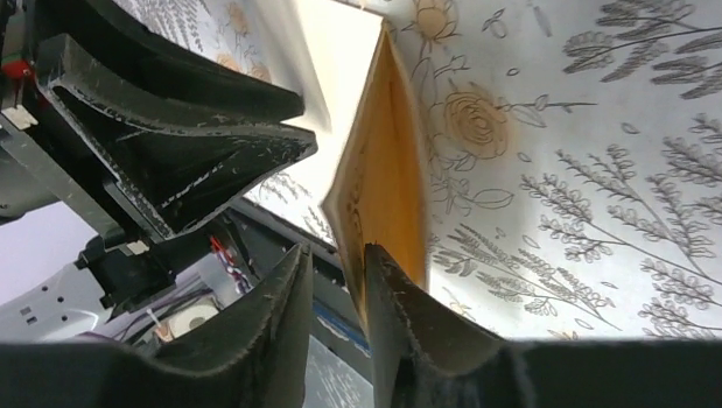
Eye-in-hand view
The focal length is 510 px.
From where the camera stands, is the spot at pixel (699, 16) or the spot at pixel (556, 140) closer?
Answer: the spot at pixel (699, 16)
Which of the spot at pixel (589, 28) and the spot at pixel (419, 106) is at the front, depth-wise?
Answer: the spot at pixel (589, 28)
Is the spot at pixel (420, 55) nearer the camera than the spot at pixel (207, 61) is? (yes/no)
Answer: yes
What is the Euclidean distance between the spot at pixel (699, 16) and the spot at pixel (207, 61)? (Unit: mm)
Answer: around 187 mm
